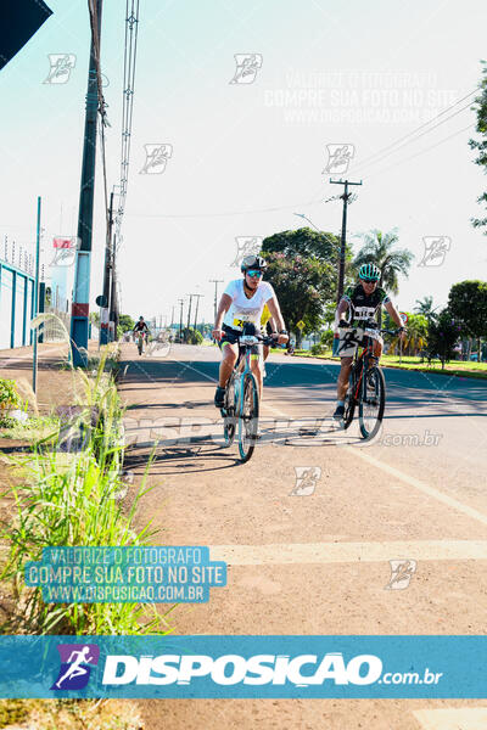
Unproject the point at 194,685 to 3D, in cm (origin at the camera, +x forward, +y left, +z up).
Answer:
(240, 18, -119)

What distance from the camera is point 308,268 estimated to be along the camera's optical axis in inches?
2552

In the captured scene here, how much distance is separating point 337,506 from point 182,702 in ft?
8.51

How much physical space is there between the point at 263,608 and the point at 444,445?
497cm

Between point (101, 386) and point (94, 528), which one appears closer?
point (94, 528)

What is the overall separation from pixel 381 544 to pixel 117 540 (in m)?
1.74

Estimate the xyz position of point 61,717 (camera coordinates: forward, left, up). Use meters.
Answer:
(2.03, 0.57, -1.10)

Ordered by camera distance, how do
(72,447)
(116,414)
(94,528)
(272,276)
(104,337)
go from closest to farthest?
1. (94,528)
2. (72,447)
3. (116,414)
4. (104,337)
5. (272,276)

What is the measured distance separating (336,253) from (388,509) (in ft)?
236

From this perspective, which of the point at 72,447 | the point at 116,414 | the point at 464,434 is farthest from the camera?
the point at 464,434

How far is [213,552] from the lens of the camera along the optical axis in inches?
146

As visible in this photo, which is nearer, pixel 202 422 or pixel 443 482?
pixel 443 482

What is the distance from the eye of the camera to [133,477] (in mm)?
5422

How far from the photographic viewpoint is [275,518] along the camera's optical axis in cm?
438

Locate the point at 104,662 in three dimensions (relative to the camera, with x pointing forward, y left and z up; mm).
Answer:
(2334, 502, -1071)

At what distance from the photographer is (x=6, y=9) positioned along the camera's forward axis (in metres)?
5.70

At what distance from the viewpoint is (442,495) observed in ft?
16.7

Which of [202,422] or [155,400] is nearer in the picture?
[202,422]

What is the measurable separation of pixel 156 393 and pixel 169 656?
1037 centimetres

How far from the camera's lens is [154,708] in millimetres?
2242

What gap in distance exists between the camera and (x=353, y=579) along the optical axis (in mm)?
3350

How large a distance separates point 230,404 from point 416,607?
13.7ft

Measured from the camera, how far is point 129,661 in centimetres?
239
